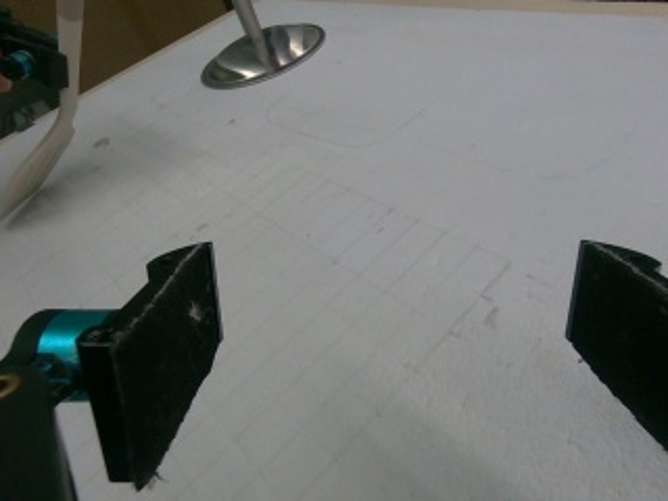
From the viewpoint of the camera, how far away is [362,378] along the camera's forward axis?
19.4 centimetres

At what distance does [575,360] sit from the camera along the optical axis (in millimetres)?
173

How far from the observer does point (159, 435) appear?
7.5cm

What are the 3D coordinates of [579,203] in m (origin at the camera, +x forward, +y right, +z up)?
(0.227, 0.125, 0.024)

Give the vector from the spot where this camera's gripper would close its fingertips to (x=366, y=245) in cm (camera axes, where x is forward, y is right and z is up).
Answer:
(13.8, 0.6, 0.9)

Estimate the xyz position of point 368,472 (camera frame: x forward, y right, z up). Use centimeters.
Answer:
(16.7, 1.3, -8.2)

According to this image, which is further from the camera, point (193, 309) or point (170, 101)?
point (170, 101)

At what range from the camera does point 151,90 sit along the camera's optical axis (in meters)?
0.540

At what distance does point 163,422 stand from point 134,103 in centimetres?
53.0

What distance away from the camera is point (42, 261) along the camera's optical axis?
0.340 metres

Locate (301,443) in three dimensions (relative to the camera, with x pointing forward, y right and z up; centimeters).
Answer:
(18.2, -1.3, -7.7)

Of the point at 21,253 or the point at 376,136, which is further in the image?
the point at 21,253

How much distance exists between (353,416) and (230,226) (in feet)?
0.531

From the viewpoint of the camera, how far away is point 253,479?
178 mm

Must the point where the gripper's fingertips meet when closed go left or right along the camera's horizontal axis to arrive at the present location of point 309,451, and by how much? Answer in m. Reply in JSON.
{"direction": "left", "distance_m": 0.021}

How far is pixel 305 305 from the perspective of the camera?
23.3cm

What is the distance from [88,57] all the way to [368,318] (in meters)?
2.029

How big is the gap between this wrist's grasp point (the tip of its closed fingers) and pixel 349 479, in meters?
0.096

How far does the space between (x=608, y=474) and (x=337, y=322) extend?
0.400 feet

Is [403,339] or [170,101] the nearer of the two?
[403,339]

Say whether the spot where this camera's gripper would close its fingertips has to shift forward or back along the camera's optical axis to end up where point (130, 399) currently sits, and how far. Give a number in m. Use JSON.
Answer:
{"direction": "back", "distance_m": 0.045}

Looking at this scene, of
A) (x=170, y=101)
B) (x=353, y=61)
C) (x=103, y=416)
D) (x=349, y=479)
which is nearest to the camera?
(x=103, y=416)

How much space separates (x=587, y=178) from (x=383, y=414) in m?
0.166

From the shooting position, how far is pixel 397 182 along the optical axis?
28.2 cm

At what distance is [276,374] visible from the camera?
0.209 m

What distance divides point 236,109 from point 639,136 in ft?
1.072

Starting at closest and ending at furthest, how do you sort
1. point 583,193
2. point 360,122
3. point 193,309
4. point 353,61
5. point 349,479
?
1. point 193,309
2. point 349,479
3. point 583,193
4. point 360,122
5. point 353,61
